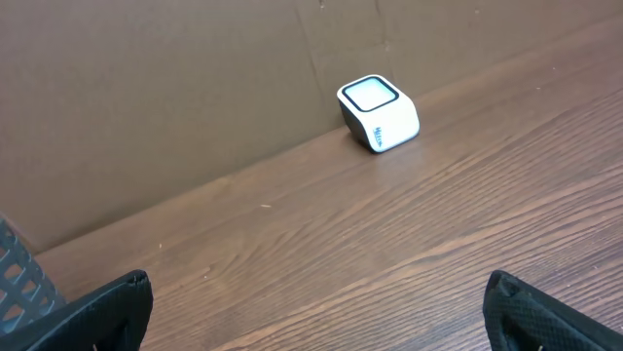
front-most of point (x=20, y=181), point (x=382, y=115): point (x=382, y=115)
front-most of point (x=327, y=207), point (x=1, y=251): point (x=1, y=251)
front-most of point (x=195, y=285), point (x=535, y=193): point (x=535, y=193)
